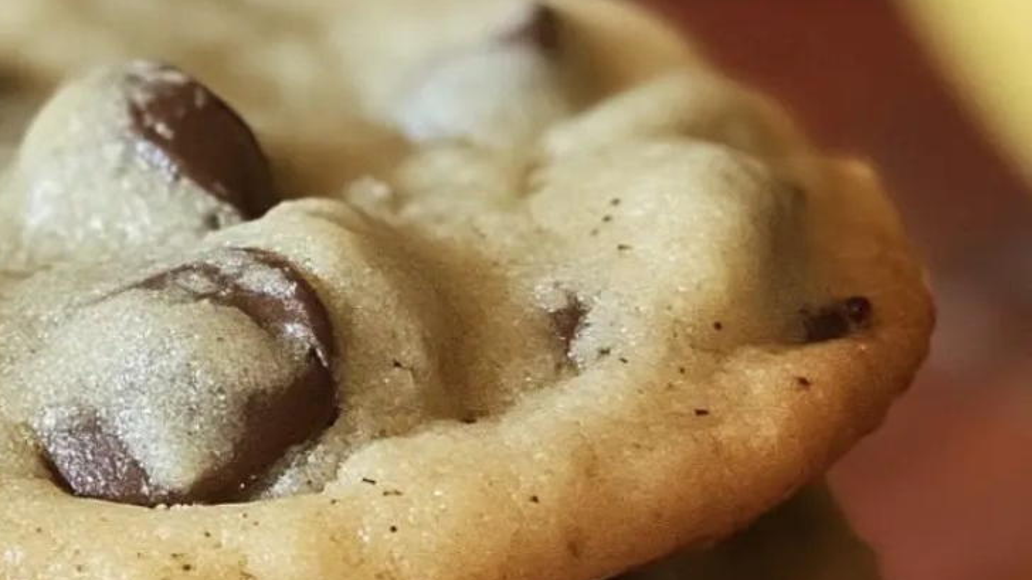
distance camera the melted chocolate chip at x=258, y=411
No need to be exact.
~14 centimetres
